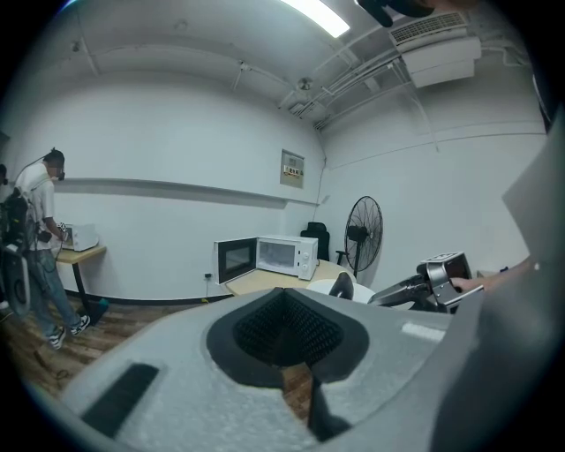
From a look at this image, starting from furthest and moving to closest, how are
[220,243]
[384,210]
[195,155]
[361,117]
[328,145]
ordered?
[328,145] > [361,117] > [384,210] > [195,155] > [220,243]

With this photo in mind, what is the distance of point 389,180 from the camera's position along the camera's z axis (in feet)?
4.664

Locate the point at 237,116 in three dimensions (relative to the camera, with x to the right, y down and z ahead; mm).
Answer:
(-593, -1463, 1454)

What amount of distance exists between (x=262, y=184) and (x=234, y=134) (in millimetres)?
760

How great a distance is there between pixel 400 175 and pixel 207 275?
9.105ft

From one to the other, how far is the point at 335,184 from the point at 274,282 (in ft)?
6.429

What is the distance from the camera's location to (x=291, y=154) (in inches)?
78.76

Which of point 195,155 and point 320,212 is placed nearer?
point 195,155

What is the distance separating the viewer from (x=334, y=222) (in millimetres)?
2122

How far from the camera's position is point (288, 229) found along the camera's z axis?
2.069 meters

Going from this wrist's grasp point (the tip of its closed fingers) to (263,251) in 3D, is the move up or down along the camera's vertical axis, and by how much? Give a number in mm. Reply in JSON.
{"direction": "down", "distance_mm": 173}

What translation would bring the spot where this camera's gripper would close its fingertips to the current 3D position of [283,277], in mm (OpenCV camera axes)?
(4, 311, 768)

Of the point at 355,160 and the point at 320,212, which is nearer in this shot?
the point at 355,160

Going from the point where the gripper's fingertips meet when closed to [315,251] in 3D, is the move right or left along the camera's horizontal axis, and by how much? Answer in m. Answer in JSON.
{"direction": "right", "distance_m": 0.234}

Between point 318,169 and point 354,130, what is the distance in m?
0.939

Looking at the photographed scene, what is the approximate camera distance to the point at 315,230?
2117 millimetres

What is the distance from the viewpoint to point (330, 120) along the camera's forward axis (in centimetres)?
203.8

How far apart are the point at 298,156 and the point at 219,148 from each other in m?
1.253

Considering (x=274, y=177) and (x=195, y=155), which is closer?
(x=195, y=155)

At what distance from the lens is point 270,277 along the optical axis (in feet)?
2.852

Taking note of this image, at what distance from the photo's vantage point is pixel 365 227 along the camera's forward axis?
4.197 ft

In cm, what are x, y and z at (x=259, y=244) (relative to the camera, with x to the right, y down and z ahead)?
(-17.4, 15.5, 99.5)

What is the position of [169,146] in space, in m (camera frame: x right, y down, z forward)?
(-1.228, -0.863, 1.077)

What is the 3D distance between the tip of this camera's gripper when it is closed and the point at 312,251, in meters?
0.734

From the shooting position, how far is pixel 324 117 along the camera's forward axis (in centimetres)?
203.1

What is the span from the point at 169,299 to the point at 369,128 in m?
3.715

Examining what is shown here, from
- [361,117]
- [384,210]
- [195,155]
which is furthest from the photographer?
[361,117]
